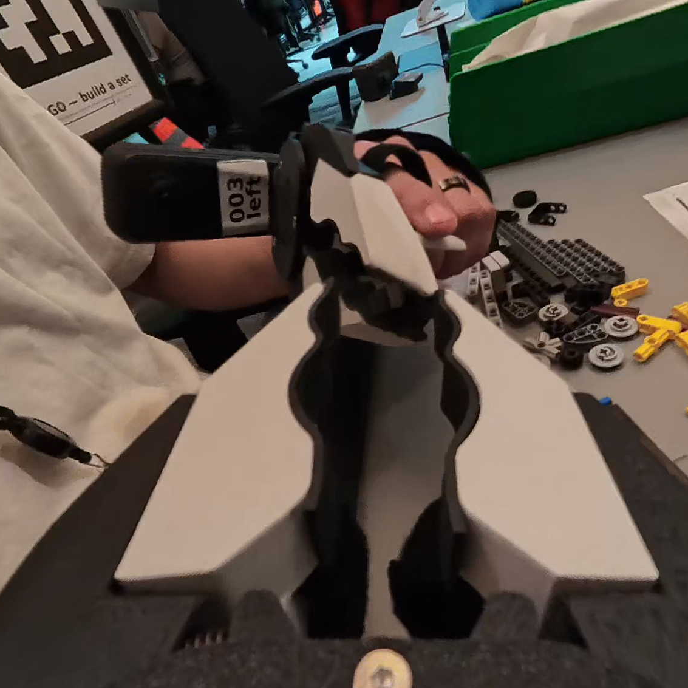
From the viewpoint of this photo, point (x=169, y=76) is 114.2 in away.
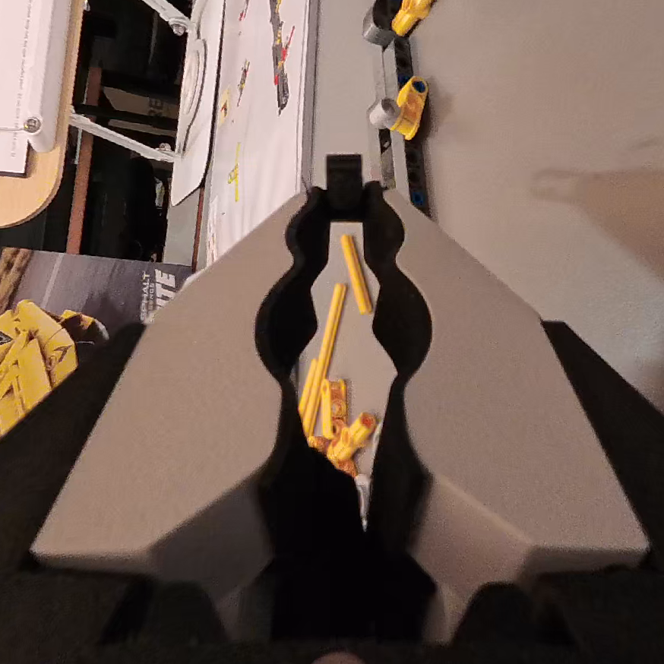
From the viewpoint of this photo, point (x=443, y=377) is 3.4 in away.
